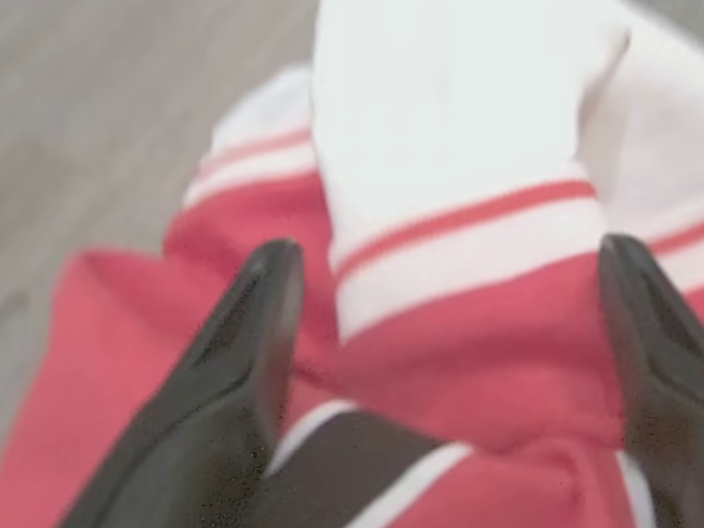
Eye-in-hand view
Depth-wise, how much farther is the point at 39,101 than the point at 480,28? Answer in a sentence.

How much farther the point at 39,101 is than the point at 480,28 from the camera: 71.7 centimeters.

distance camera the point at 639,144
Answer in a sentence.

The estimated depth of the point at 639,144 from the camera is 14.7 centimeters.

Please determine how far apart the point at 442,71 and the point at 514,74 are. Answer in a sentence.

The point at 442,71 and the point at 514,74 sit about 1.5 centimeters from each other.

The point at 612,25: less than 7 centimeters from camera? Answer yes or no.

no

